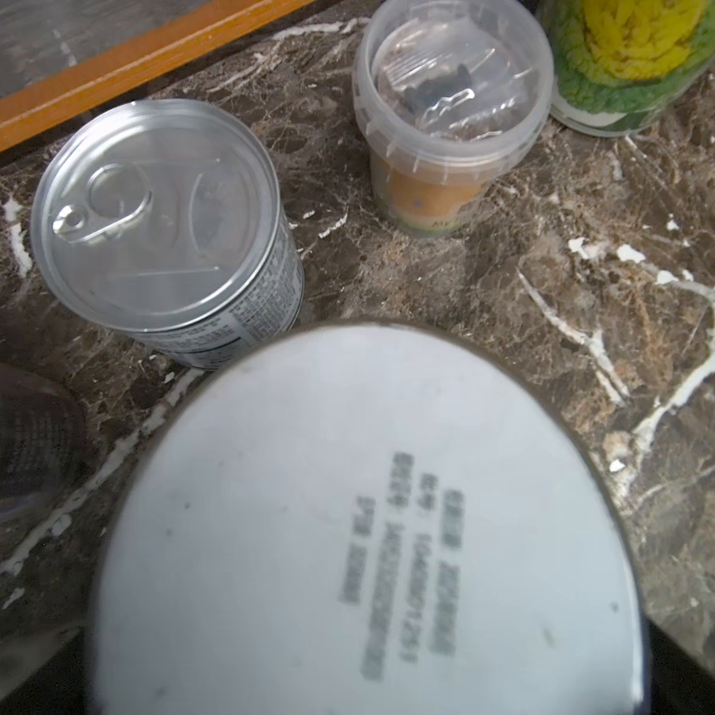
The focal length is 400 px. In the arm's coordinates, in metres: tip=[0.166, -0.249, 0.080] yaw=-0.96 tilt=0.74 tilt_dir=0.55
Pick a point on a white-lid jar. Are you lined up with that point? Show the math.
White-lid jar: pixel (369, 526)
Going straight down, the gripper lands at: (366, 529)
Gap right in the image ≈ -0.003 m
Gap up in the image ≈ 0.015 m
Image right, in the arm's axes = (cos(yaw), sin(yaw)) = (cos(-0.96), sin(-0.96)) = (0.574, -0.819)
Image up, in the arm's axes = (-sin(yaw), cos(yaw)) = (0.819, 0.574)
Move = gap right × image right + gap up × image up = -0.003 × (0.574, -0.819) + 0.015 × (0.819, 0.574) = (0.011, 0.011) m
Target = tip + move = (0.166, -0.249) + (0.011, 0.011) = (0.177, -0.238) m
Length of the move = √(0.011² + 0.011²) = 0.016 m
Lined up (within 0.02 m)? 0.016 < 0.02, so yes
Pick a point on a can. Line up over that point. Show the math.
Can: pixel (159, 229)
Going straight down, the gripper lands at: (366, 529)
Gap right in the image ≈ -0.067 m
Gap up in the image ≈ 0.091 m
Image right, in the arm's axes = (cos(yaw), sin(yaw)) = (cos(-0.96), sin(-0.96)) = (0.574, -0.819)
Image up, in the arm's axes = (-sin(yaw), cos(yaw)) = (0.819, 0.574)
Move = gap right × image right + gap up × image up = -0.067 × (0.574, -0.819) + 0.091 × (0.819, 0.574) = (0.036, 0.107) m
Target = tip + move = (0.166, -0.249) + (0.036, 0.107) = (0.202, -0.142) m
Length of the move = √(0.036² + 0.107²) = 0.113 m
Already lined up (within 0.02 m)? 0.113 ≥ 0.02, so no
